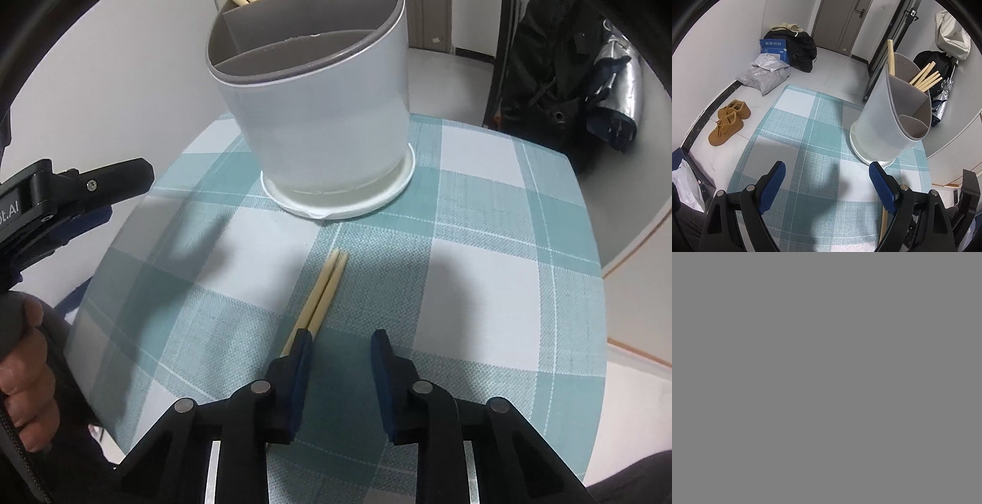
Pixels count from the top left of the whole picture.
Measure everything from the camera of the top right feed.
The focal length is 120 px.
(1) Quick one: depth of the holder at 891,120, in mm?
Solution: 129 millimetres
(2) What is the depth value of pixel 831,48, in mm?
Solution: 1955 millimetres
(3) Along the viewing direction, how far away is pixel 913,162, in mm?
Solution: 246 millimetres
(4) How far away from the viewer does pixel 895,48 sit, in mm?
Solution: 616 millimetres
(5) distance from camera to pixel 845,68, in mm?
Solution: 1532 millimetres
